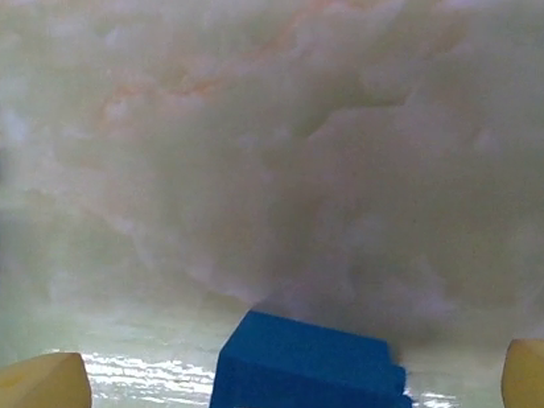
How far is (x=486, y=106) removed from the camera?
12.8 centimetres

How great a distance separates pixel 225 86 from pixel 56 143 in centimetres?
5.2

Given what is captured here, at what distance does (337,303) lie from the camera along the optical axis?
0.456 feet

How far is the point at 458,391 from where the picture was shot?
136 mm

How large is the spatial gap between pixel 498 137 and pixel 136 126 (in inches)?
3.82

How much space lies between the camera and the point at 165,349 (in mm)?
148

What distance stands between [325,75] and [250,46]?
0.072 ft

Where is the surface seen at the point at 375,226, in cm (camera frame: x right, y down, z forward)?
(2.7, 0.6, 13.6)

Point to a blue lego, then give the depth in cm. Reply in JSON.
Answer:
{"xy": [300, 394], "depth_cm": 11.0}

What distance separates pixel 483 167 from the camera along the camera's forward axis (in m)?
0.130

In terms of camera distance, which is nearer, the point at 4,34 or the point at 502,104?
the point at 502,104

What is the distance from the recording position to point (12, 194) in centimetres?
15.2

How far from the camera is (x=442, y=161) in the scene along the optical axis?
0.131 m

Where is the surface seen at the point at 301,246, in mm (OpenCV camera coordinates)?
(8, 11, 139)

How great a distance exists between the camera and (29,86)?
14.8cm

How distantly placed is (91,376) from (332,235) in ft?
0.266
